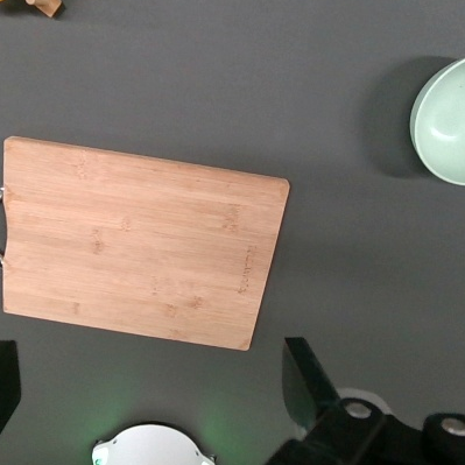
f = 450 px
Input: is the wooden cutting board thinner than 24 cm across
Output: Nope.
